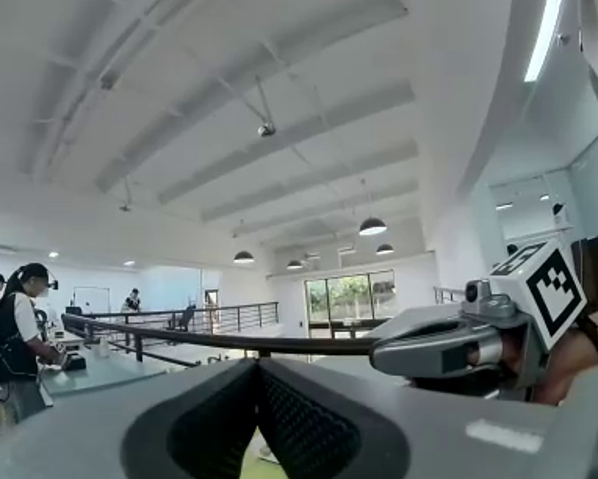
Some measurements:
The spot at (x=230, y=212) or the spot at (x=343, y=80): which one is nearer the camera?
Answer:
The spot at (x=343, y=80)
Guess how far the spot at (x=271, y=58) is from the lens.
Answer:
Around 2.34 meters
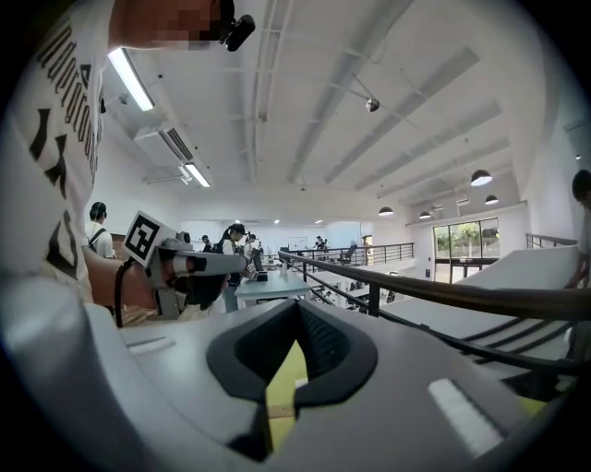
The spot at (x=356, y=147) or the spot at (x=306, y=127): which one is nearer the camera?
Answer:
The spot at (x=306, y=127)
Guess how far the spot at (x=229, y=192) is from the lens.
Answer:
Around 4.82 meters
